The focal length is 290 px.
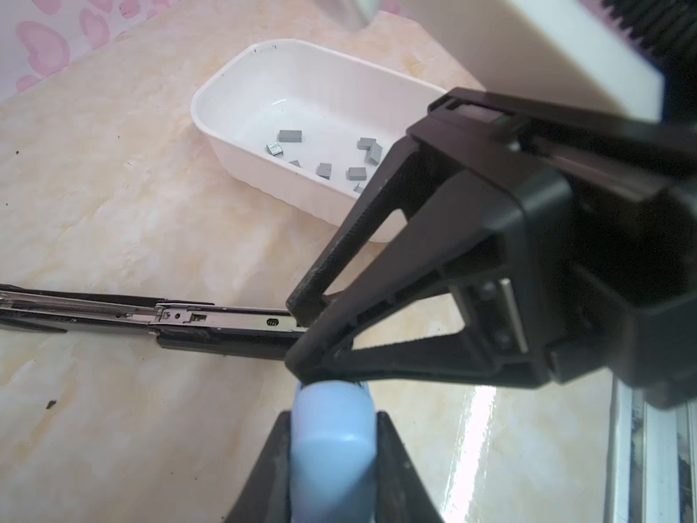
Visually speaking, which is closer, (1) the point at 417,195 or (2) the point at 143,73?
(1) the point at 417,195

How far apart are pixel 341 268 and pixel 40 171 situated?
0.386 metres

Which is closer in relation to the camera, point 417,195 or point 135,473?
point 417,195

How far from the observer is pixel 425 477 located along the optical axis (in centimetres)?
20.0

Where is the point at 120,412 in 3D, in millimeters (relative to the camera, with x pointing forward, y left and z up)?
(201, 164, -102)

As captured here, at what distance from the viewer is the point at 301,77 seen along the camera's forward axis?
34.5 cm

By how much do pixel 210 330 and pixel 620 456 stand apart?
0.304 metres

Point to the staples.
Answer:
[323,169]

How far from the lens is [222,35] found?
445 mm

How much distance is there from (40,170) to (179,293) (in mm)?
228

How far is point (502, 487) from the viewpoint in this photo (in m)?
0.202

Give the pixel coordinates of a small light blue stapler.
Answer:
[334,452]

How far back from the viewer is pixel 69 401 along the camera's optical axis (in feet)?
0.660

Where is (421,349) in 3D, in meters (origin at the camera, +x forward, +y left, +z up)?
(0.102, -0.025, -0.028)

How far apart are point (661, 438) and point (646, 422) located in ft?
0.036

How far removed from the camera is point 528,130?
7.7 cm

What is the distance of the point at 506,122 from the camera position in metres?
0.081

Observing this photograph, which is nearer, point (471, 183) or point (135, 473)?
point (471, 183)

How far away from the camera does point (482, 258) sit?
0.226ft
